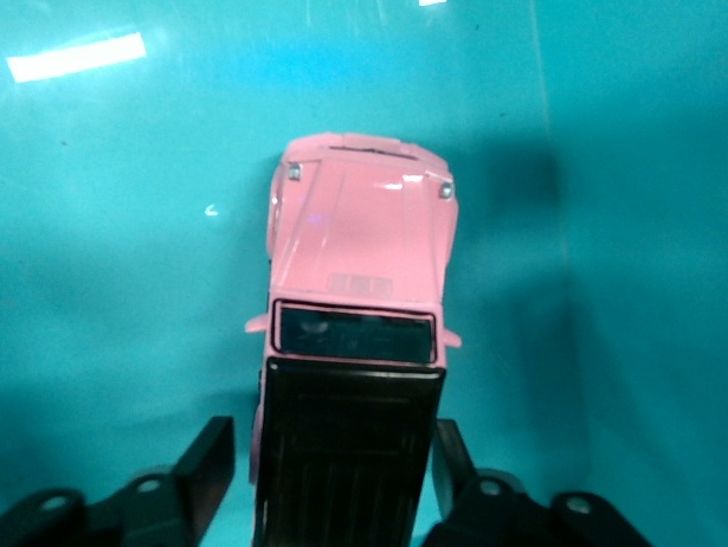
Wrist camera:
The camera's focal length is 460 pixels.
Would you say the spot at (309, 497) sits under 8.2 cm away from the camera? Reply YES or NO.
=> NO
Would you say the spot at (36, 92) sits under 31 cm away from the camera? Reply YES or NO.
=> YES
Would you say the spot at (87, 46) sits under 18 cm away from the camera? Reply YES or NO.
=> YES
Would you say the spot at (555, 481) sits under 8 cm away from the camera? Reply YES or NO.
=> NO
Would you say the spot at (308, 154) sits under 5.4 cm away from the camera? Reply YES or NO.
=> NO
Would you say the spot at (180, 94) sits under 30 cm away from the camera? Reply YES or NO.
=> YES
How far does the spot at (555, 481) sit from the spot at (310, 13)? Tell me briefly.
=> ~19.1 cm
Depth of the spot at (310, 13) from the viewer? Tell me briefly.
=> Approximately 12.6 cm.
